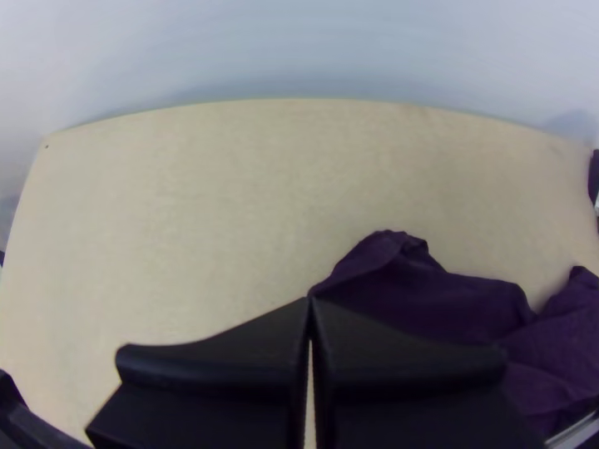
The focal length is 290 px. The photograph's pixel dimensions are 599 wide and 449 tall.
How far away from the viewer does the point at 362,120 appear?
0.339 meters

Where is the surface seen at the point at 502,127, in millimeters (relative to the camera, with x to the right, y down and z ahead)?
(325, -159, 360)

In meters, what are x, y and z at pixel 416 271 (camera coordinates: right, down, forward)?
(0.106, 0.042, 0.243)

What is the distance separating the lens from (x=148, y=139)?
12.57 inches

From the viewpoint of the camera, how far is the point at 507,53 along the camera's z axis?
0.945 feet

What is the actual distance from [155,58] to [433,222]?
15.21 inches

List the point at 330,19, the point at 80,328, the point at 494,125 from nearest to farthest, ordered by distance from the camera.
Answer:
1. the point at 80,328
2. the point at 330,19
3. the point at 494,125

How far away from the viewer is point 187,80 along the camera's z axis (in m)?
0.327

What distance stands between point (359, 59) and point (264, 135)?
16.4 cm

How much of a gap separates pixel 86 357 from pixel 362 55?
0.476 m

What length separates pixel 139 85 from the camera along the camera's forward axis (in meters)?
0.315

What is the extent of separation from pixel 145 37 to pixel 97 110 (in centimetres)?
15.0

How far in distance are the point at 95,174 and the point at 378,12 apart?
401 mm

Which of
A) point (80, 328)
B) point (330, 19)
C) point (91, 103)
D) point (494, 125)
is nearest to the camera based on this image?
point (80, 328)

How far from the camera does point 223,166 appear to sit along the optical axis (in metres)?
0.303

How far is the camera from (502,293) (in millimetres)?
225

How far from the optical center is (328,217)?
281 millimetres

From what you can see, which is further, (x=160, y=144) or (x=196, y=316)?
(x=160, y=144)

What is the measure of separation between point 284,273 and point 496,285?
210mm

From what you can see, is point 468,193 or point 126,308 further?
point 468,193

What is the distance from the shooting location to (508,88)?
34.9 centimetres

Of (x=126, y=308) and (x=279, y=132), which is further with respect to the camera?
(x=279, y=132)

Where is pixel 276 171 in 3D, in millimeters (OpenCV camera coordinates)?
(-24, -56, 301)
